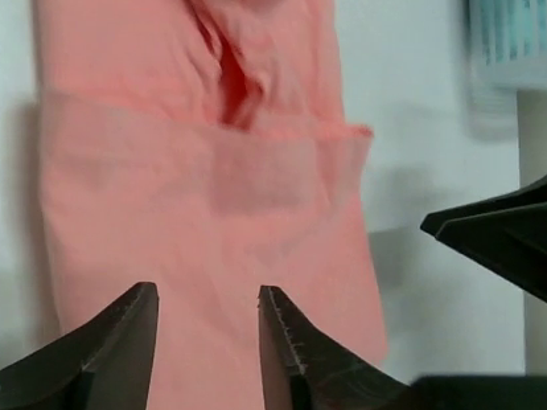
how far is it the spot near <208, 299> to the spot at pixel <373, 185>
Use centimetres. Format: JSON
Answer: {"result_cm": 19.0}
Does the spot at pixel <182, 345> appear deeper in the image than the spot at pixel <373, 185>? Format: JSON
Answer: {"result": false}
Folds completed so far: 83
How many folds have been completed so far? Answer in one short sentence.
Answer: 83 folds have been completed so far.
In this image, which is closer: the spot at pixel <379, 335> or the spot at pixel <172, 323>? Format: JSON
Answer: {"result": "spot at pixel <172, 323>"}
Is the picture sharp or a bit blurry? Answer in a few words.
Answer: A bit blurry
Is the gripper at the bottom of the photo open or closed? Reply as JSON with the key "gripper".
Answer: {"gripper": "open"}
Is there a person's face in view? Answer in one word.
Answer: No
